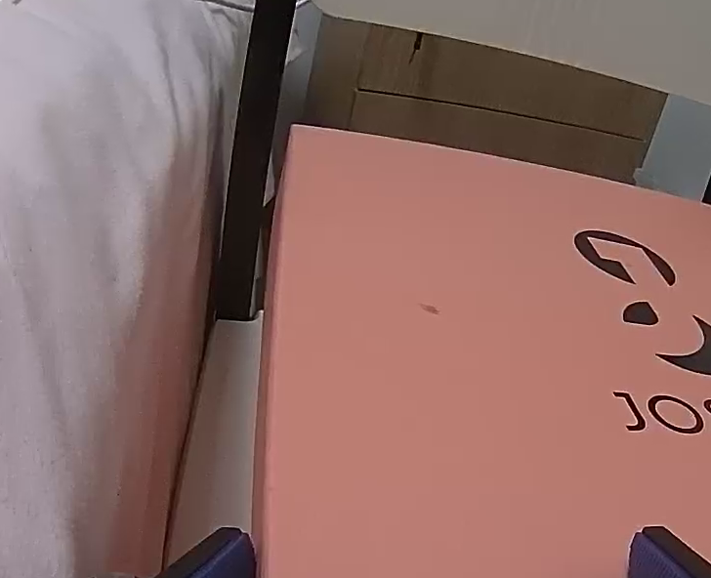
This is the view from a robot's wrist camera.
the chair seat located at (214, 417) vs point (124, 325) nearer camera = point (124, 325)
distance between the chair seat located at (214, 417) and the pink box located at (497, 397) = 177 mm
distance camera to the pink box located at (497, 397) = 188 mm
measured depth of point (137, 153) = 255 mm
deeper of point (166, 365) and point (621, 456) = point (166, 365)
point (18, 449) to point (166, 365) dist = 98 mm
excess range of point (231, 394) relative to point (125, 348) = 160 mm
